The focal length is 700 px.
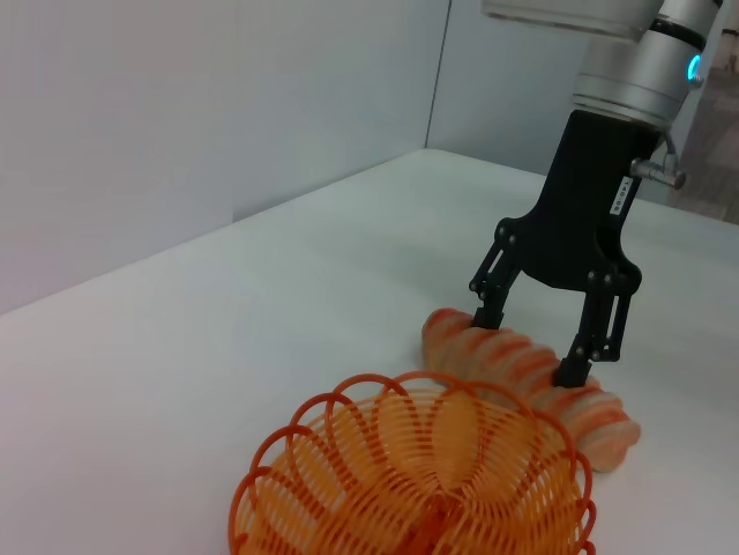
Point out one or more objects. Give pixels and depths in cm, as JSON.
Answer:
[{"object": "loaf", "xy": [519, 374], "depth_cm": 37.6}, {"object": "pale wall", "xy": [208, 105], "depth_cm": 53.0}]

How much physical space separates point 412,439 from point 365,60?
46.8 cm

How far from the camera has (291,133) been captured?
63.3 cm

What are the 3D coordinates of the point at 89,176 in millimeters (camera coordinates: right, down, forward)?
(-176, -68, 459)

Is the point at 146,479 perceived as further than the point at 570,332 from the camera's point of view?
No

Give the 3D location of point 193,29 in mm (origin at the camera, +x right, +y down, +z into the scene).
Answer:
(-117, -175, 494)

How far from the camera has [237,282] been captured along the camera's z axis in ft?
1.67

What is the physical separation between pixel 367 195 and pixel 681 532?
0.45 metres

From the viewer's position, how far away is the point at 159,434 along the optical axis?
13.98 inches

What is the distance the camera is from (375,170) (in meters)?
0.78

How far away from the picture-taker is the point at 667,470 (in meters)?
0.37

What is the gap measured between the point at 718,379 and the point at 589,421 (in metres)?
0.16

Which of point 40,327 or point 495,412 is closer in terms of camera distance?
point 495,412

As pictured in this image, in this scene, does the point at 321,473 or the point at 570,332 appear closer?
the point at 321,473

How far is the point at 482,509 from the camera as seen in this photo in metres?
0.31

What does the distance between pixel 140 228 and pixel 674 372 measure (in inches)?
14.92

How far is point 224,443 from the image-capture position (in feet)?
1.16

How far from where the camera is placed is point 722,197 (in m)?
2.26
